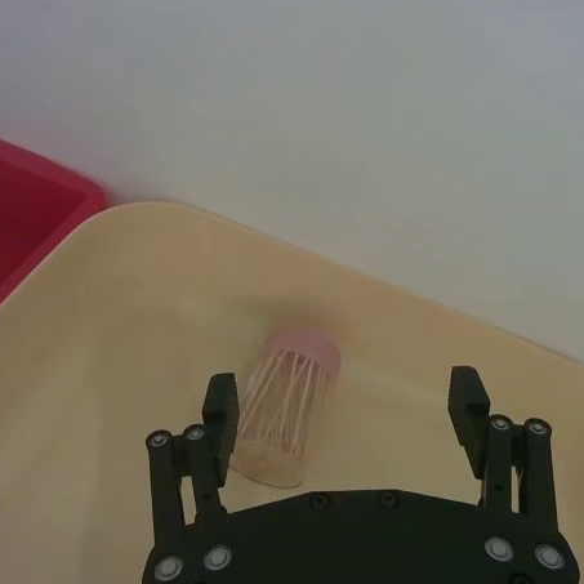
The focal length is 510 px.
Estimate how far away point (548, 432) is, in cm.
14.3
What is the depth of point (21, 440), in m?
0.250
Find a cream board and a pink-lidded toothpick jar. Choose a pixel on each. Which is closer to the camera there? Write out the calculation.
Cream board: pixel (160, 297), depth ≈ 32.2 cm
Pink-lidded toothpick jar: pixel (292, 378), depth ≈ 28.3 cm
Depths: 28.3 < 32.2
Answer: pink-lidded toothpick jar
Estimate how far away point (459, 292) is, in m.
0.292
